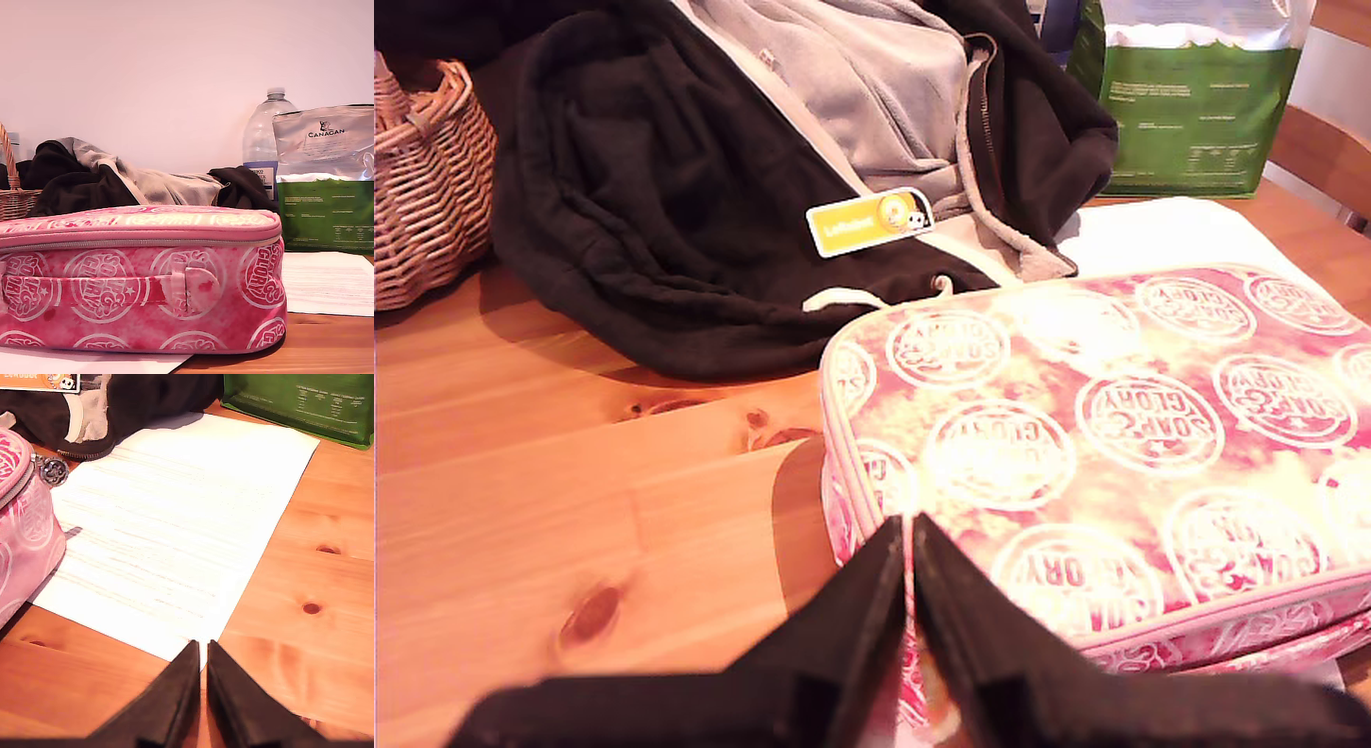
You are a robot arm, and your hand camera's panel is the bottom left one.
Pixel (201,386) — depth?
about 46.6 cm
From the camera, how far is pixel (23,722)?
about 25.6 cm
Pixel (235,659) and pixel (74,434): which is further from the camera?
pixel (74,434)
